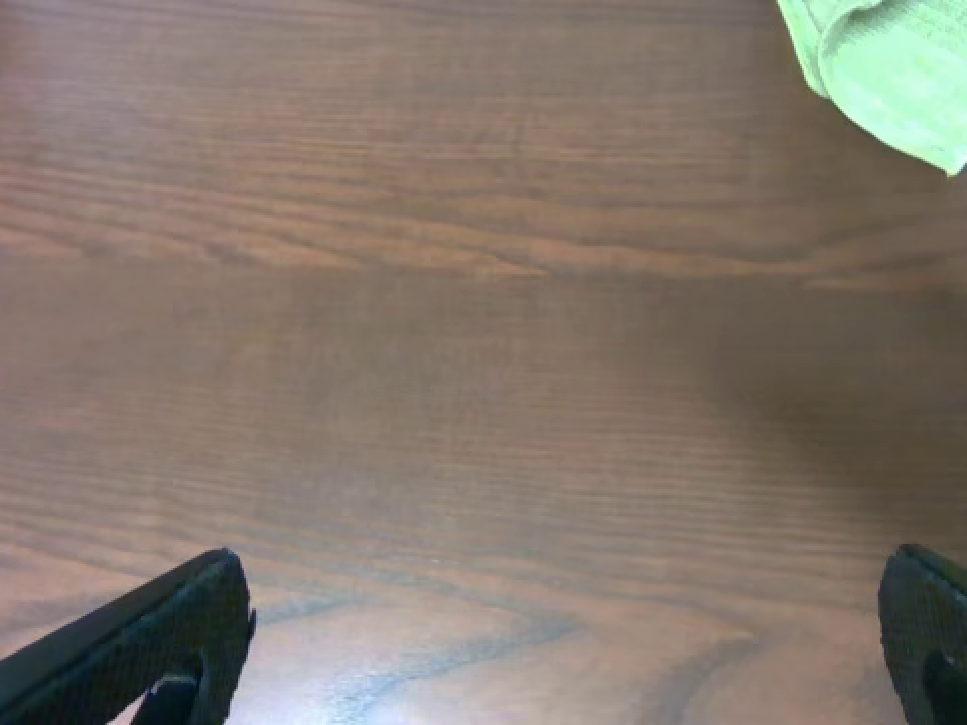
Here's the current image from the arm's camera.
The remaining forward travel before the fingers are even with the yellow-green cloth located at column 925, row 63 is 321 mm.
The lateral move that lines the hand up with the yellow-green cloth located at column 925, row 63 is 202 mm right.
